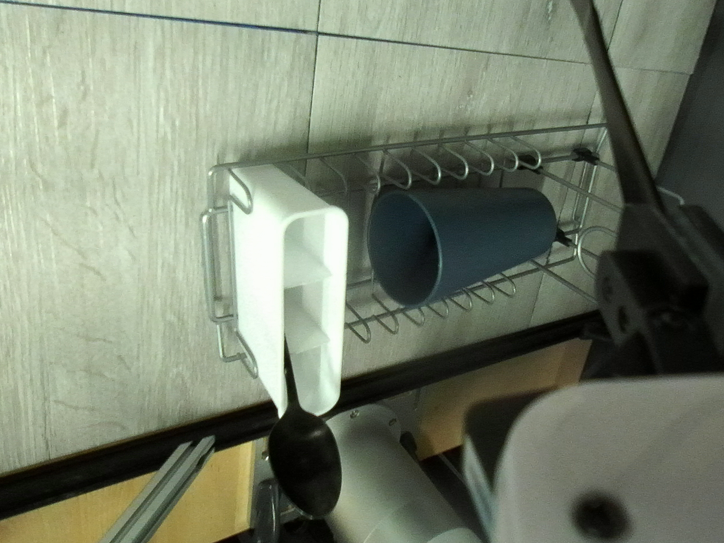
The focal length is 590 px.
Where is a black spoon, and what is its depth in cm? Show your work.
Pixel: (304, 453)
Edges: (268, 452), (324, 422)
Size in pixels = √((324 - 268)² + (452 - 422)²) = 64 px
Actual size ≈ 3.7 cm
Distance from the camera = focal length · actual size / size in pixels = 590 · 3.7 / 64 = 34.1 cm
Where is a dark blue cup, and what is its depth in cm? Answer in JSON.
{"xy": [456, 241], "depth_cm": 42.3}
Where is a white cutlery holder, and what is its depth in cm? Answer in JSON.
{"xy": [294, 282], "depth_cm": 35.3}
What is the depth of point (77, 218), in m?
0.359
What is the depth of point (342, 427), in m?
0.557
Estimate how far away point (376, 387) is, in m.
0.579
